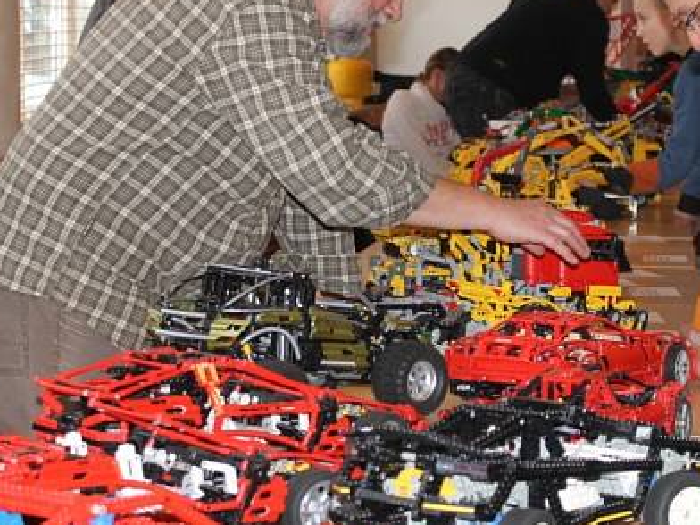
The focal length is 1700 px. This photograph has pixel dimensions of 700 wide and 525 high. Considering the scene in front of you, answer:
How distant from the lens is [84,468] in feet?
6.47

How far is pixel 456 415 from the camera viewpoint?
2.43m

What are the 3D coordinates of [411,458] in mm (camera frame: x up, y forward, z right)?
(-240, 2097, 76)

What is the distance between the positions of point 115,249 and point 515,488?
47.6 inches

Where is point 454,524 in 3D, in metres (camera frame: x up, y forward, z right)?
(-0.30, 1.97, 0.12)

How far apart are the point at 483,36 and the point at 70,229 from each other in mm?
4798

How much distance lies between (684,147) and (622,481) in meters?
3.46

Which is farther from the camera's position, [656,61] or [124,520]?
[656,61]

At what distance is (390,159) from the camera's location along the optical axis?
9.68 ft

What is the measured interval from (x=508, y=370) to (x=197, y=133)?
70cm

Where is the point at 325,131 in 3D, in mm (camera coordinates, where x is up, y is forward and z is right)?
(222, 2877, -41)

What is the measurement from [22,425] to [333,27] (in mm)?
958

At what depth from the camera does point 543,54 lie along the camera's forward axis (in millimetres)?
7676

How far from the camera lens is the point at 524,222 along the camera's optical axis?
3.06 meters

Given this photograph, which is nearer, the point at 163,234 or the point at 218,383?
the point at 218,383

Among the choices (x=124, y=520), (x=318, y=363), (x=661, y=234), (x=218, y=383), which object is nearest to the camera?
(x=124, y=520)

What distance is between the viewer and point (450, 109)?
24.8 ft

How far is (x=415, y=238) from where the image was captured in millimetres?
4283

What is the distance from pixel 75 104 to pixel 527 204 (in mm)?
833

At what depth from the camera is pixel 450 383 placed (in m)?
2.99

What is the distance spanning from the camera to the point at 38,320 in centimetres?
311

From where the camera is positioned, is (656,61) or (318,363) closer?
(318,363)

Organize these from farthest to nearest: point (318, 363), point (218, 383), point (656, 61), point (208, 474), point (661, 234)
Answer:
point (656, 61), point (661, 234), point (318, 363), point (218, 383), point (208, 474)
